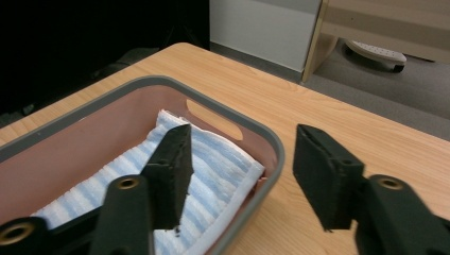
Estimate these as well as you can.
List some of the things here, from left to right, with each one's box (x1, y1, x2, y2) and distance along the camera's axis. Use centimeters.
brown plastic bin: [0, 76, 284, 254], 21.8 cm
blue striped towel: [33, 110, 263, 254], 23.3 cm

